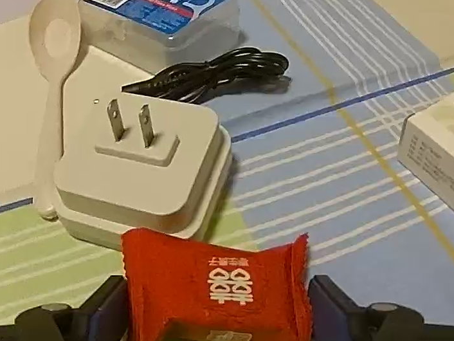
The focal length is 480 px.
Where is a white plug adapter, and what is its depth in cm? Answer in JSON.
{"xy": [146, 163], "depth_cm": 17.9}
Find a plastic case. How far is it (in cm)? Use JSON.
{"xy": [157, 20], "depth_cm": 23.7}
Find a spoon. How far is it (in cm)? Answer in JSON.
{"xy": [56, 15], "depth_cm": 27.5}
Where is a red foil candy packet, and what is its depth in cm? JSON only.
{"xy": [192, 291], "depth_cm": 14.2}
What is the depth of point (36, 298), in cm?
17.3
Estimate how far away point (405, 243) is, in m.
0.180
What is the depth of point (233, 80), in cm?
24.8
